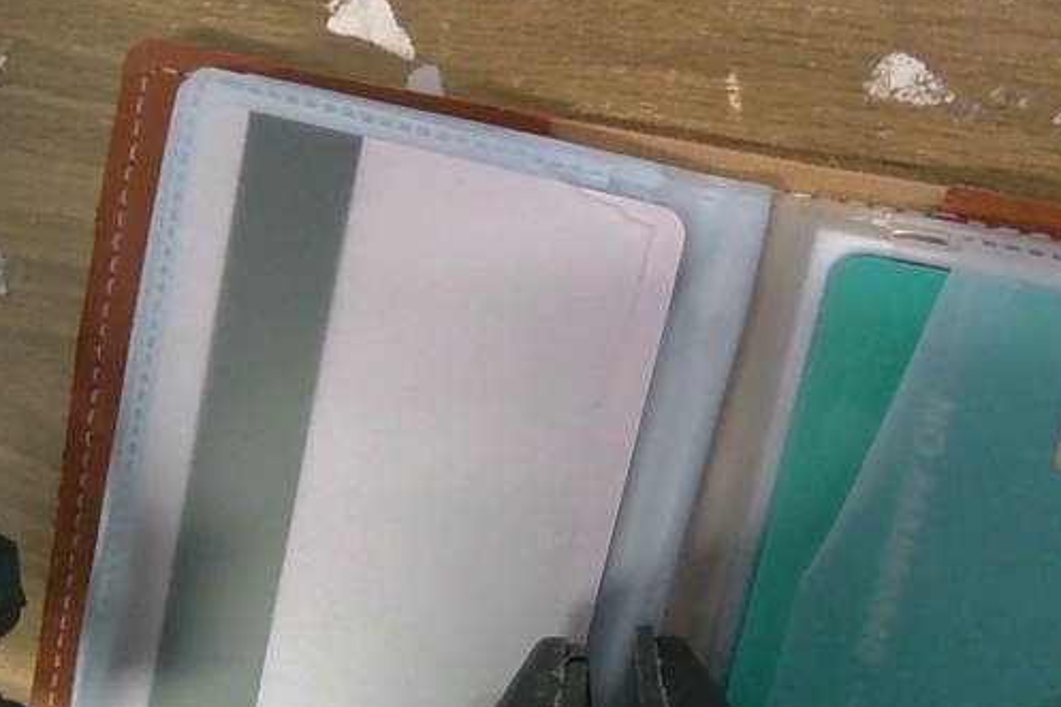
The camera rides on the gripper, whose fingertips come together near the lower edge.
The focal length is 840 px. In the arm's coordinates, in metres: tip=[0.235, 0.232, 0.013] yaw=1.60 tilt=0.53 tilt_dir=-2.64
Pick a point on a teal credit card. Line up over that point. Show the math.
Teal credit card: at (1012, 656)
Spot straight below the gripper: (613, 685)
Gap right in the picture ~ 0.040 m
Gap up in the picture ~ 0.008 m
Picture right, in the arm's axes = (cos(yaw), sin(yaw)) = (cos(1.60), sin(1.60)) = (-0.029, 1.000)
Picture up, in the arm's axes = (-sin(yaw), cos(yaw)) = (-1.000, -0.029)
Move = gap right * picture right + gap up * picture up = 0.040 * (-0.029, 1.000) + 0.008 * (-1.000, -0.029) = (-0.009, 0.040) m
New position = tip + move = (0.235, 0.232) + (-0.009, 0.040) = (0.226, 0.272) m
Distance to move = sqrt((-0.009)**2 + 0.040**2) = 0.041 m
Lined up already (within 0.02 m)? 0.041 >= 0.02, so no
